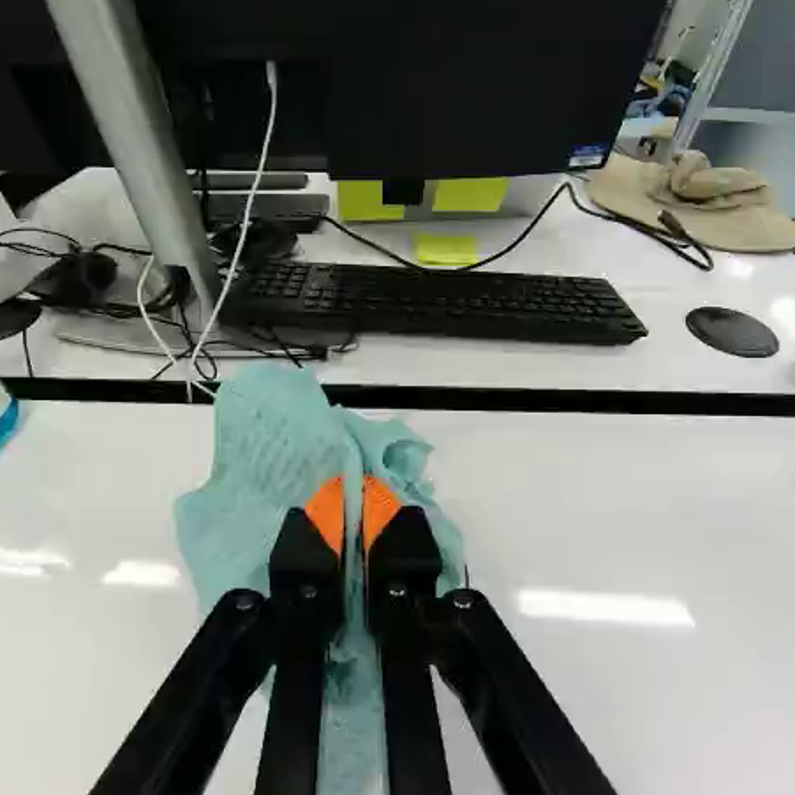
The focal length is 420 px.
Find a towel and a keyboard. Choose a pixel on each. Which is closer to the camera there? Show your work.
Towel: at (260, 469), depth ≈ 19.0 cm
Keyboard: at (429, 304), depth ≈ 44.7 cm
Compare the depths: 19.0 < 44.7
Closer: towel
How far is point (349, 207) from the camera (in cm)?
47.2
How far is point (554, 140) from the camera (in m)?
0.38
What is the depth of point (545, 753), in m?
0.09
